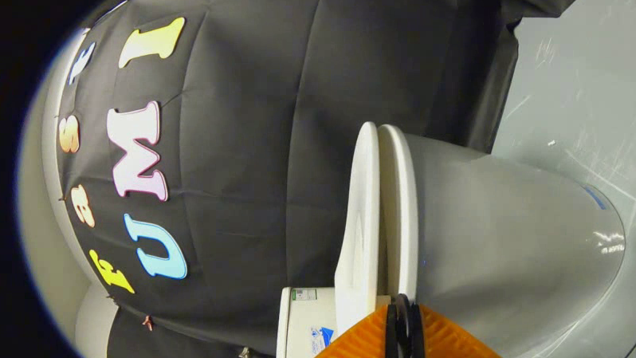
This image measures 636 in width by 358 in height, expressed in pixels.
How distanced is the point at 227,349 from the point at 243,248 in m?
0.844

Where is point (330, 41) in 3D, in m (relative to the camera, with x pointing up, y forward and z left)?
(0.428, 0.624, -0.001)

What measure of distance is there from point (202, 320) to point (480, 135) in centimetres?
153.4

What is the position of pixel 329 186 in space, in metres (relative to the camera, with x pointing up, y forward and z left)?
(-0.024, 0.780, -0.034)

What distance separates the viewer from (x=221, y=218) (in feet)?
2.770

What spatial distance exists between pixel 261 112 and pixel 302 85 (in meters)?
0.140

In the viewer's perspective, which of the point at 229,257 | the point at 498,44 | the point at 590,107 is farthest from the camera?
the point at 229,257

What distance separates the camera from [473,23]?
21.92 inches

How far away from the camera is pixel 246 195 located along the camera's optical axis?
808mm

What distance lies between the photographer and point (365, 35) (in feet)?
2.004

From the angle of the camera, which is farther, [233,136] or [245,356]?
[245,356]

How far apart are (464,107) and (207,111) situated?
763mm

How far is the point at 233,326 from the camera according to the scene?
107.5 cm

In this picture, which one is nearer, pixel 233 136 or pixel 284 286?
pixel 233 136

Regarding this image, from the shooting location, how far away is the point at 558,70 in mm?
340

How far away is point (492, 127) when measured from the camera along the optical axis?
62.0 cm

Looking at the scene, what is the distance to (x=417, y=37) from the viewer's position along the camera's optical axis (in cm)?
59.9

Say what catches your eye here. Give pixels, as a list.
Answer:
- seat [398, 210]
